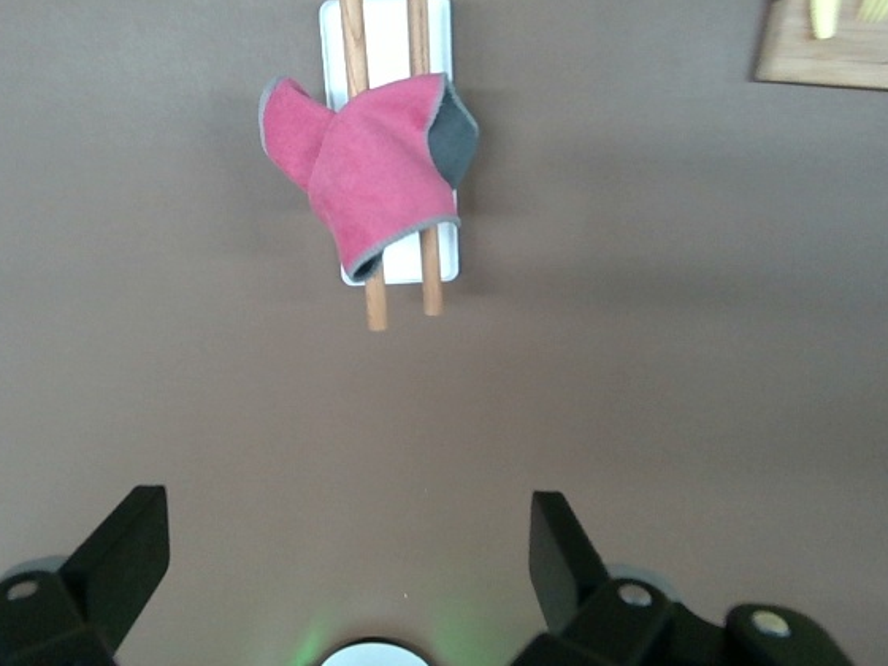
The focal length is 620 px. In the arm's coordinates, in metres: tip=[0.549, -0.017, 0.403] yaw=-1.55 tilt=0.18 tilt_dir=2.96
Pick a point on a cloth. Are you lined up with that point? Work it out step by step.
Cloth: at (370, 176)
Spot straight below the gripper: (395, 242)
Gap right in the image ≈ -0.011 m
Gap up in the image ≈ 0.072 m
Image right, in the arm's axes = (cos(yaw), sin(yaw)) = (cos(-1.55), sin(-1.55)) = (0.021, -1.000)
Image up, in the arm's axes = (-sin(yaw), cos(yaw)) = (1.000, 0.021)
Move = gap right × image right + gap up × image up = -0.011 × (0.021, -1.000) + 0.072 × (1.000, 0.021) = (0.072, 0.013) m
New position = tip + move = (0.549, -0.017) + (0.072, 0.013) = (0.621, -0.004) m
Distance to move = √(0.072² + 0.013²) = 0.073 m
Lined up (within 0.02 m)? 0.073 ≥ 0.02, so no
